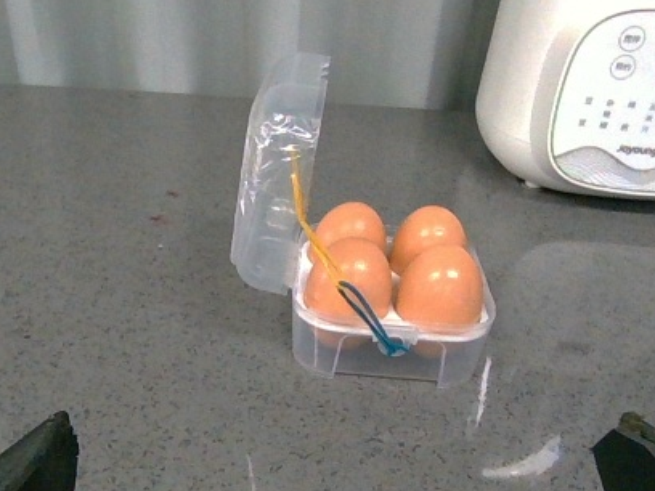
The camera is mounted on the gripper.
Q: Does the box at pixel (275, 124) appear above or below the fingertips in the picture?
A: above
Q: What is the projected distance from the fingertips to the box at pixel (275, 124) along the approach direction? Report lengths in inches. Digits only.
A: 7.8
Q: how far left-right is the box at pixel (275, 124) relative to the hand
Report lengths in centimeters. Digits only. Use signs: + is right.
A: -1.1
